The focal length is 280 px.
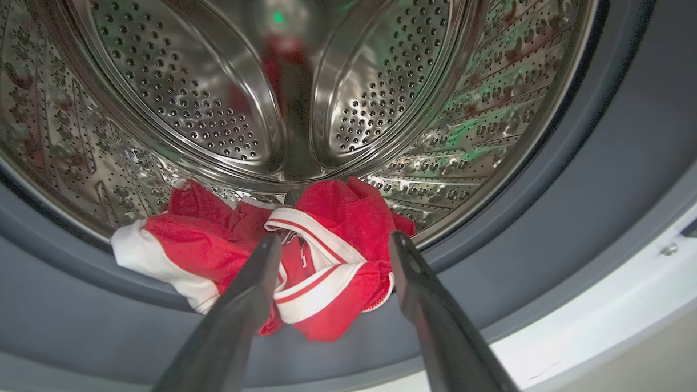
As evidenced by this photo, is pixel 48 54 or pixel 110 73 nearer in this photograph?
pixel 48 54

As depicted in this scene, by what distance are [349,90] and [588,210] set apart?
29.2cm

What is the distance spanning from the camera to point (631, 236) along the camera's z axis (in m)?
0.112

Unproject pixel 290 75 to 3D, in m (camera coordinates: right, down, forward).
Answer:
(-0.071, -0.146, 0.333)

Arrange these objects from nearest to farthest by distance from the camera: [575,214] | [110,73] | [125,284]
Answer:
[575,214], [125,284], [110,73]

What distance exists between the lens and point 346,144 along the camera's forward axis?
1.298ft

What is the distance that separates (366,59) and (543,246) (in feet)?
0.930

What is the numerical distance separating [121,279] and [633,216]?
268 mm

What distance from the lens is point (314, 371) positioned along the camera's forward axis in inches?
7.08

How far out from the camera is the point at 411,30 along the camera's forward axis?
1.028ft

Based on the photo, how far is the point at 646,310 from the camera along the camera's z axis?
162 mm

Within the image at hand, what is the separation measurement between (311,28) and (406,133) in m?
0.172

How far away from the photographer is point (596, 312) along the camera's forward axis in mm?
152

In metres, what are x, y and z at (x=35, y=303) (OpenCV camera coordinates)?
(-0.145, 0.050, 0.118)

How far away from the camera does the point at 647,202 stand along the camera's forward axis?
10.6 centimetres

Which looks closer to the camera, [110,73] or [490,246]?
[490,246]

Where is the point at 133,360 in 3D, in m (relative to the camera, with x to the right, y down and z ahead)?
(-0.117, 0.090, 0.145)

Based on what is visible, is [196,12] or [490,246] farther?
[196,12]

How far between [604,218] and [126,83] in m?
0.397

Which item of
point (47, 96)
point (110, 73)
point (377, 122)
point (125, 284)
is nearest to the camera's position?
point (125, 284)

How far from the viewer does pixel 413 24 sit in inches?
12.17

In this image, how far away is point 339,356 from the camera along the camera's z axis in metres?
0.187

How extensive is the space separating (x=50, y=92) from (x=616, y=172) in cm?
39.5
